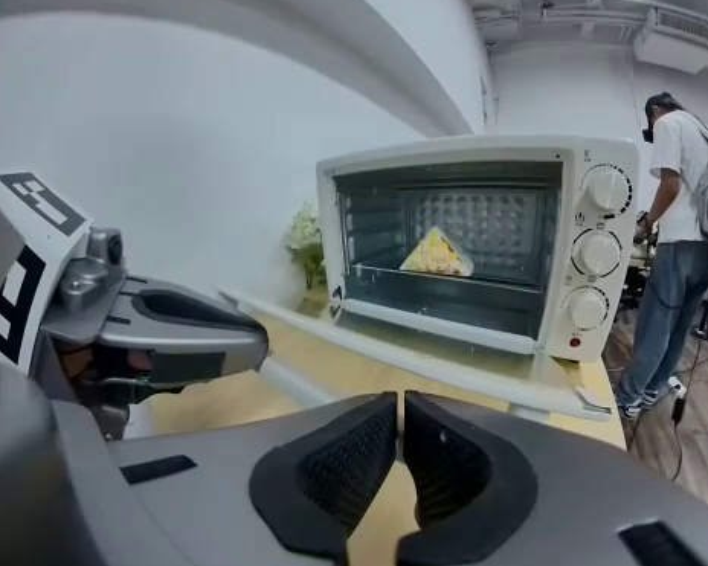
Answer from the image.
| the spot at (205, 389) z-depth (meters) | 0.274 |
| nearest to cam (the spot at (324, 110)|the spot at (428, 336)) | spot at (428, 336) |
| more distant: the spot at (527, 307) or the spot at (426, 124) | spot at (426, 124) |
| Distance (the spot at (324, 110), the spot at (527, 307)) (meters) | 0.660 |
| range to the spot at (588, 429) (meters) | 0.127 |
